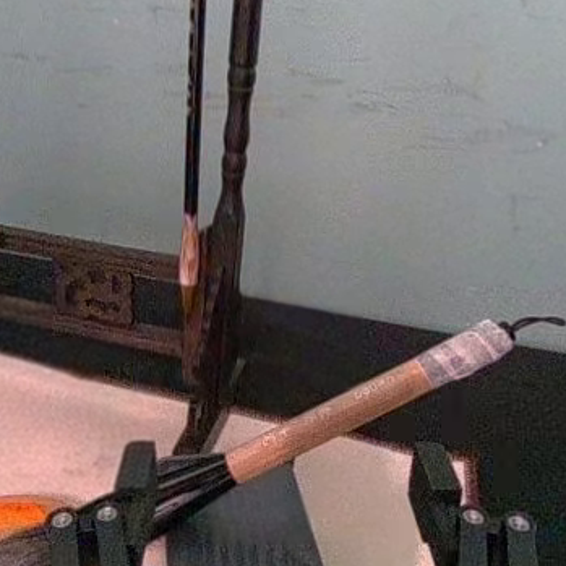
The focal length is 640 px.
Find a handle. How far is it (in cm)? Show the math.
Pixel: (477, 347)
Endpoints: (230, 473), (506, 333)
Size in pixels = sqrt((506 - 230)^2 + (473 - 333)^2) = 309 px
True size: about 11.5 cm
Distance from the camera = focal length * true size / size in pixels = 640 * 11.5 / 309 = 23.8 cm
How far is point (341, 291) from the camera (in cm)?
51.9
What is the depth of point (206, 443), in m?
0.352
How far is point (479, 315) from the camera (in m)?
0.496
